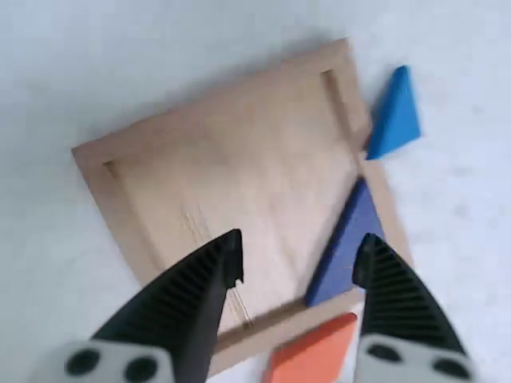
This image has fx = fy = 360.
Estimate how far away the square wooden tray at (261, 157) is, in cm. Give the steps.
True size ≈ 12.2 cm
Opposite edges: (130, 266), (378, 163)
Size in the image = √((378 − 130)² + (266 − 163)²) = 269 px
Distance = focal length × true size / size in the image = 360 × 12.2 / 269 = 16.3 cm
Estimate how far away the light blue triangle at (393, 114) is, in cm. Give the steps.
True size ≈ 1.9 cm
Opposite edges: (379, 110), (418, 122)
Size in the image = √((418 − 379)² + (122 − 110)²) = 41 px
Distance = focal length × true size / size in the image = 360 × 1.9 / 41 = 16.7 cm
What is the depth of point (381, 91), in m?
0.164
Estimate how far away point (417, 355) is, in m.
0.075
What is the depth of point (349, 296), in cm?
17.3
